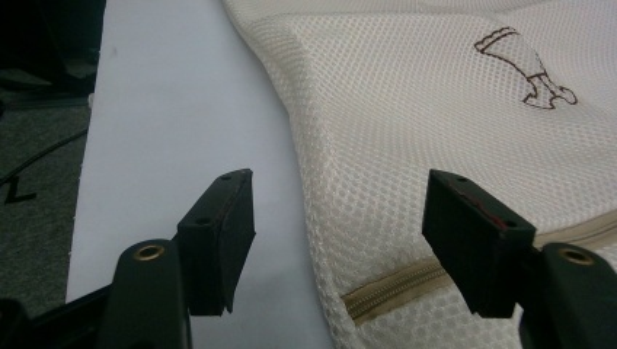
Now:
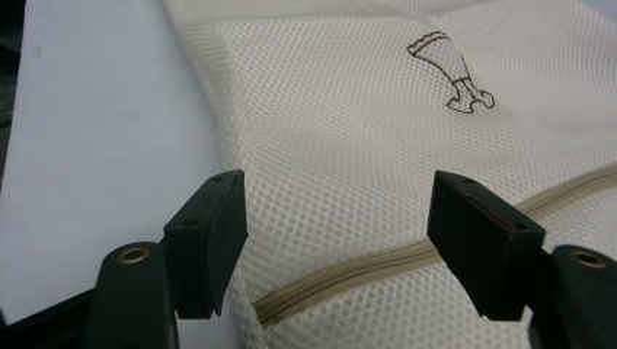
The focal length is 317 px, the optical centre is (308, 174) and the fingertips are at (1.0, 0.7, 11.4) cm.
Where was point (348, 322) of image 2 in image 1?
[456, 321]
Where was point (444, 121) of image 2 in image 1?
[523, 117]
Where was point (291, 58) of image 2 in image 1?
[359, 53]
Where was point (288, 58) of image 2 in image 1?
[357, 53]
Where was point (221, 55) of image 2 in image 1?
[292, 49]
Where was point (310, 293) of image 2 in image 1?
[408, 286]
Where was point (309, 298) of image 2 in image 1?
[407, 293]
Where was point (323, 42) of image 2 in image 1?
[390, 38]
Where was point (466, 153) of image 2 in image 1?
[555, 149]
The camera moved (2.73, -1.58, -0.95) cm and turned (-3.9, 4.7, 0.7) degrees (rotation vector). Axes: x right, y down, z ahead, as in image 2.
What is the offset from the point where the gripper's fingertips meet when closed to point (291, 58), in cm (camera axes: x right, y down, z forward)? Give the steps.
In image 1: (359, 53)
Lens distortion: small
With the camera's turn undone = (359, 53) rotated by (3.9, -4.7, -0.7) degrees = (332, 28)
Parallax in x = 332 - 291 = 41 px
Pixels from centre = 332 - 308 = 24 px
Depth = (focal length × move right - pixels from centre × move ahead) / parallax = (317 × 2.73 - 24 × (-0.95)) / 41 = (865.41 - (-22.8)) / 41 = 888.21 / 41 = 21.7 cm
Right of the camera = (x - centre x) × depth / focal length = (291 - 308) × 21.7 / 317 = -1.2 cm
Down from the camera = (y - centre y) × depth / focal length = (58 - 174) × 21.7 / 317 = -7.9 cm
Offset = (right, down, depth) - fingertips = (-1.2, -7.9, 21.7) - (1.0, 0.7, 11.4) = (-2.2, -8.6, 10.3) cm
Between the fingers? no
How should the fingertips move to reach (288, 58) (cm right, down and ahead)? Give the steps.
In image 1: (357, 53)
Lens distortion: small
With the camera's turn undone = (357, 53) rotated by (3.9, -4.7, -0.7) degrees = (330, 28)
Parallax in x = 330 - 288 = 42 px
Pixels from centre = 330 - 308 = 22 px
Depth = (focal length × move right - pixels from centre × move ahead) / parallax = (317 × 2.73 - 22 × (-0.95)) / 42 = (865.41 - (-20.9)) / 42 = 886.31 / 42 = 21.1 cm
Right of the camera = (x - centre x) × depth / focal length = (288 - 308) × 21.1 / 317 = -1.3 cm
Down from the camera = (y - centre y) × depth / focal length = (58 - 174) × 21.1 / 317 = -7.7 cm
Offset = (right, down, depth) - fingertips = (-1.3, -7.7, 21.1) - (1.0, 0.7, 11.4) = (-2.3, -8.4, 9.7) cm
Between the fingers? no
